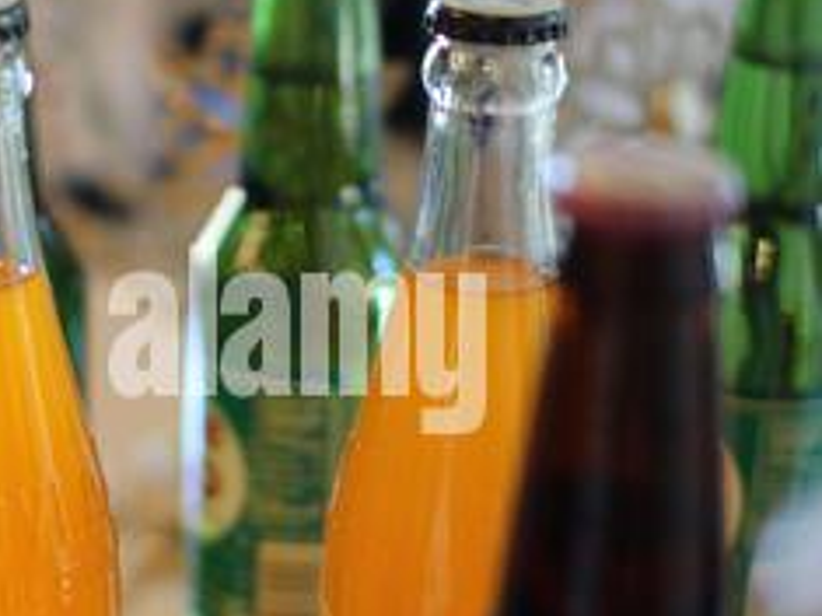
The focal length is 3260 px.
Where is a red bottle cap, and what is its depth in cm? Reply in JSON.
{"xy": [645, 187], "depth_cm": 51.5}
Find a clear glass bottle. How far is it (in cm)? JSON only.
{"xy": [424, 512], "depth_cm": 67.5}
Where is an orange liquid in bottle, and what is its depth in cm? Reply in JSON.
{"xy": [40, 607], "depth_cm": 68.2}
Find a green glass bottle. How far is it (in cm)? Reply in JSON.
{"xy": [285, 246], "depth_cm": 79.5}
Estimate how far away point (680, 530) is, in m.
0.528
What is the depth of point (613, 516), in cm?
52.6
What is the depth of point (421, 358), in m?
0.678
